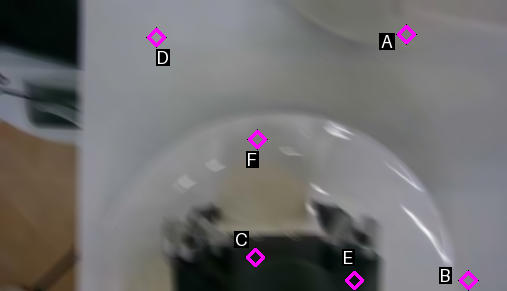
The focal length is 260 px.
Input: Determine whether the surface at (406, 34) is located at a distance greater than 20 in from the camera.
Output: No.
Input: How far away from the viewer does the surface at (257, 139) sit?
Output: 8.6 in.
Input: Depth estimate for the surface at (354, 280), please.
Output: 5.2 in.
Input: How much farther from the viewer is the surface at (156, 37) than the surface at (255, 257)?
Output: 3.7 in.
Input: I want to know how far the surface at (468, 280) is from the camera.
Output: 9.9 in.
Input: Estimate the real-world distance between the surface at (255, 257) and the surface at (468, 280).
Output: 9.6 in.
